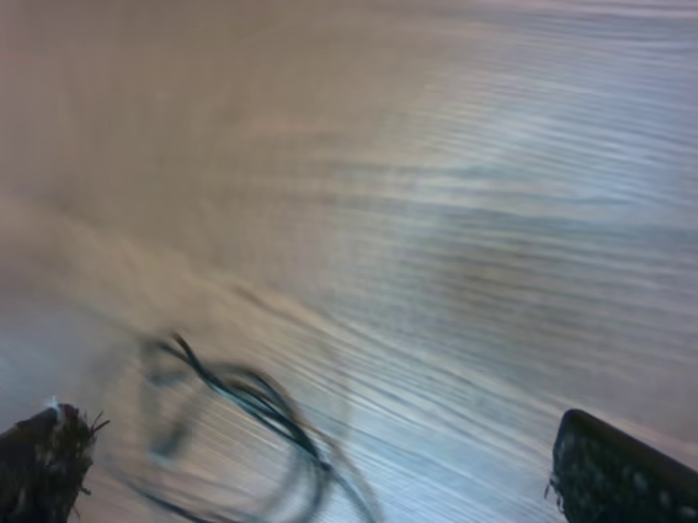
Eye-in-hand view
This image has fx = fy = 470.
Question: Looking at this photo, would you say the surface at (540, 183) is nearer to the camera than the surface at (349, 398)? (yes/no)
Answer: Yes.

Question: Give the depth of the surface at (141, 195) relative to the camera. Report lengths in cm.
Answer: 38.2 centimeters from the camera.

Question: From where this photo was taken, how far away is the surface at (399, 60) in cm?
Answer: Around 30.6 centimeters.

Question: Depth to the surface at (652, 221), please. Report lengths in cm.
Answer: Approximately 26.7 centimeters.

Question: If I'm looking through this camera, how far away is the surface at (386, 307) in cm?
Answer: 32.1 centimeters from the camera.

